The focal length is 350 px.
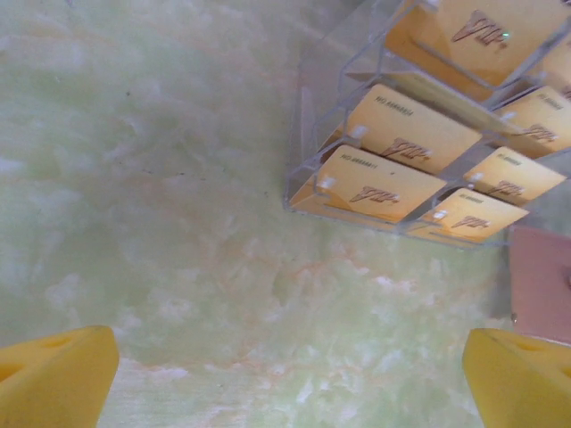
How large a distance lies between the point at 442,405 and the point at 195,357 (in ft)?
0.671

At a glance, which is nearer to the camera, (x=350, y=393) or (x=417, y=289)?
(x=350, y=393)

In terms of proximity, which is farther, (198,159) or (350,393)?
(350,393)

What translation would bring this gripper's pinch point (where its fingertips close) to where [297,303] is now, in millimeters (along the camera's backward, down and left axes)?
(-118, 25, -6)

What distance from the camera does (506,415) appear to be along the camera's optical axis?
0.253 feet

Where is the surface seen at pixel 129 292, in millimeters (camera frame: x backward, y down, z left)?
(-167, 38, 75)

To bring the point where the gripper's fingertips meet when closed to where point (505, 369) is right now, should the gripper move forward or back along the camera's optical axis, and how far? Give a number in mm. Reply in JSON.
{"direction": "back", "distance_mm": 18}

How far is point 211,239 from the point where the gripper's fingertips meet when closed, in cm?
10.5

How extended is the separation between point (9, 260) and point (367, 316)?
0.665ft

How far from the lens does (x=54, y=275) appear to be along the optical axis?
0.501 ft

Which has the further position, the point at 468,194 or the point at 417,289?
the point at 417,289

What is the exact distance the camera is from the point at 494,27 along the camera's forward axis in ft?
0.569

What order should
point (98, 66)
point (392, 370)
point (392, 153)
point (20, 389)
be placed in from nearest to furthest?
1. point (20, 389)
2. point (98, 66)
3. point (392, 153)
4. point (392, 370)

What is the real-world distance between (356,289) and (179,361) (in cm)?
12.1

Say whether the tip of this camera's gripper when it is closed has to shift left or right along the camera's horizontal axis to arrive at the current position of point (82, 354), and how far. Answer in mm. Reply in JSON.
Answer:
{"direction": "left", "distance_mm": 48}

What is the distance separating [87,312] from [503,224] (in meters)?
0.290

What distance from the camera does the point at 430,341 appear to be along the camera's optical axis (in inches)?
10.62

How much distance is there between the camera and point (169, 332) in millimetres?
175

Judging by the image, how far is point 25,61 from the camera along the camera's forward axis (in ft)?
0.507

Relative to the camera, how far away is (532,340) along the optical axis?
0.081 m

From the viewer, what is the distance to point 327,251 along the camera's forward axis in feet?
0.751

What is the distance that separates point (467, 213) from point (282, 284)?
0.483 ft

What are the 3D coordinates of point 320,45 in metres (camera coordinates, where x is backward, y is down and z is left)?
(-0.242, -0.117, -0.024)

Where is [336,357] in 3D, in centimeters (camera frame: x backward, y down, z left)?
(-22.4, 9.2, -3.3)

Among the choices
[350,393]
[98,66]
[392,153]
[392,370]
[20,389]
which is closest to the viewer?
[20,389]

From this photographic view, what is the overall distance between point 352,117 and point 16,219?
6.32 inches

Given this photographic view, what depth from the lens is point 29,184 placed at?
151mm
